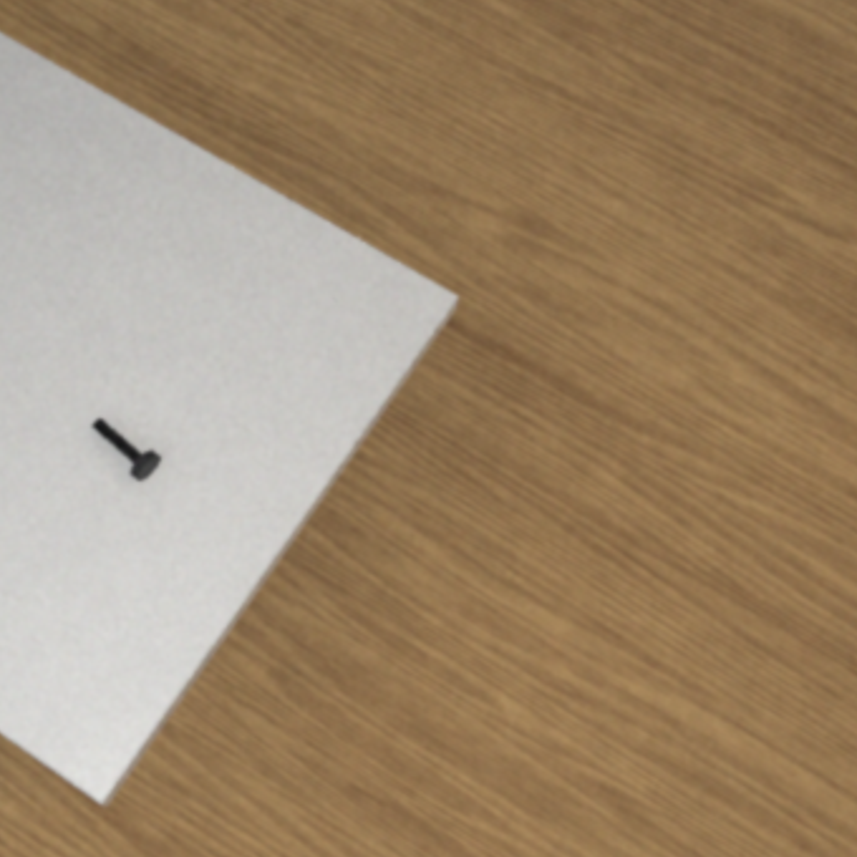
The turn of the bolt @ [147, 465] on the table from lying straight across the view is 40°.
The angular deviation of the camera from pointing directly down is 25°.
